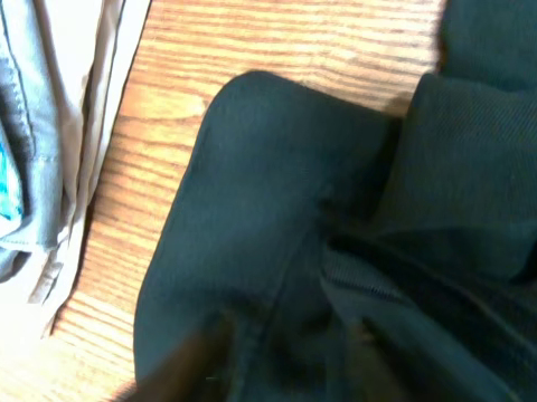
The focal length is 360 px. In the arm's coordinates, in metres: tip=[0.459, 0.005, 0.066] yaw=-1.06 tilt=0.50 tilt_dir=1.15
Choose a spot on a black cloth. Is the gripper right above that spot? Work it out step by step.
Black cloth: pixel (351, 223)
Going straight down, the gripper lands at: (336, 271)
Gap right in the image ≈ 0.006 m
Gap up in the image ≈ 0.022 m
Image right, in the arm's axes = (cos(yaw), sin(yaw)) = (cos(-1.06), sin(-1.06)) = (0.489, -0.872)
Image up, in the arm's axes = (-sin(yaw), cos(yaw)) = (0.872, 0.489)
Move = gap right × image right + gap up × image up = 0.006 × (0.489, -0.872) + 0.022 × (0.872, 0.489) = (0.022, 0.006) m
Target = tip + move = (0.459, 0.005) + (0.022, 0.006) = (0.481, 0.011) m
Distance to move = √(0.022² + 0.006²) = 0.023 m
Lined up (within 0.02 m)? 0.023 ≥ 0.02, so no
